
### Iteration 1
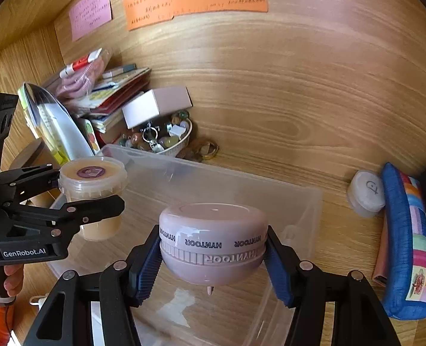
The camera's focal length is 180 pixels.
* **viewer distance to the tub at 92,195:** 12 centimeters
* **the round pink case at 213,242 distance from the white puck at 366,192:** 23 centimeters

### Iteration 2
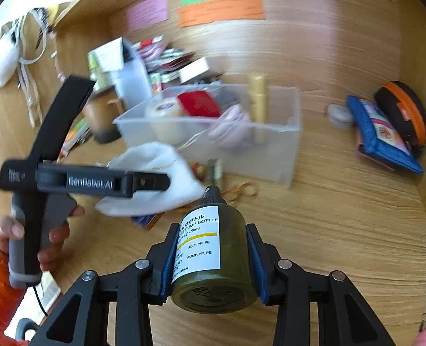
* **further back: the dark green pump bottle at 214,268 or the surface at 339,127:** the surface at 339,127
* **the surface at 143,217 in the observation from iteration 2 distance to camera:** 18 centimeters
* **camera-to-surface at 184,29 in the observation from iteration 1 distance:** 19 centimeters
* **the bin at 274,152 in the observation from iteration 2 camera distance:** 18 centimeters
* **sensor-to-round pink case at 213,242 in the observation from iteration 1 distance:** 7 centimeters
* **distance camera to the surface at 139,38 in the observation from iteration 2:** 41 centimeters
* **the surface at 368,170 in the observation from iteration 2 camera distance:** 20 centimeters
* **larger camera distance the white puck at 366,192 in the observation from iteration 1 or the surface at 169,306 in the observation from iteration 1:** the white puck at 366,192 in the observation from iteration 1
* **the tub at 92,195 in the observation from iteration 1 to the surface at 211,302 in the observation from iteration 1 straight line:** 14 centimeters
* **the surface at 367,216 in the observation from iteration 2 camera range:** 15 centimeters
